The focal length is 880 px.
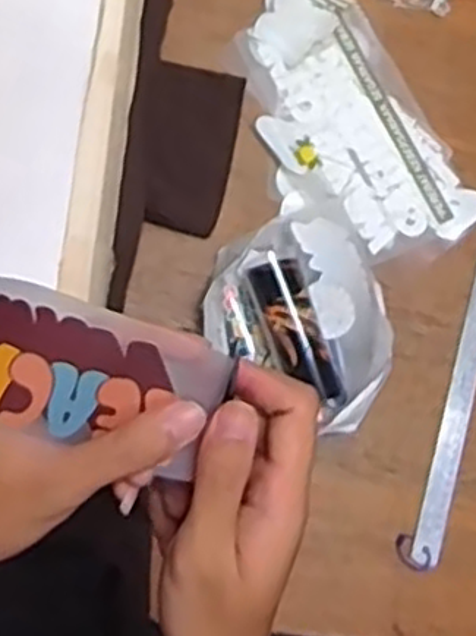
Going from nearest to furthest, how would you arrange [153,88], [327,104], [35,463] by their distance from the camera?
[35,463]
[153,88]
[327,104]

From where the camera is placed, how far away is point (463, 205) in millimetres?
907

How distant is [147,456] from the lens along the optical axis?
35.1 centimetres

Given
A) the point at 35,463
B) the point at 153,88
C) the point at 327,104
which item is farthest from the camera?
the point at 327,104

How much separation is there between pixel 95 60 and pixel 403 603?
55.9 centimetres

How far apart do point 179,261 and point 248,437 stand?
52.3 cm

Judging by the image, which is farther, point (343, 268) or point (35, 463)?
point (343, 268)

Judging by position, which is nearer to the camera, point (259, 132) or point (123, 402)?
point (123, 402)

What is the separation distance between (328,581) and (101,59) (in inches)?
20.03

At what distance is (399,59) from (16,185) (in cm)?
45.5

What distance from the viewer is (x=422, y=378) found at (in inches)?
34.93

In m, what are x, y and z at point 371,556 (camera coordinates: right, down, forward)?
(0.121, 0.215, 0.861)

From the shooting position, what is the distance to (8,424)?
0.34m

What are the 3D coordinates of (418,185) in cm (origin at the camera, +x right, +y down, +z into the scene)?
(18.5, -13.7, 91.3)

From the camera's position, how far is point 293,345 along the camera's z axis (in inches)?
32.28

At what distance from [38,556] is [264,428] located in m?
0.31

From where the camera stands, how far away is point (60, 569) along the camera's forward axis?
0.62 metres

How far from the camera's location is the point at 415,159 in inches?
36.03

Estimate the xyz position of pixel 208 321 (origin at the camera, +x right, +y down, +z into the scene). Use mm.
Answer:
(-28, 3, 837)

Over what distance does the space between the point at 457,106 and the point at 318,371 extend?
1.084 feet

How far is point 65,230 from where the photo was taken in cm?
67.2

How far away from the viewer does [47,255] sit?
67.6 cm
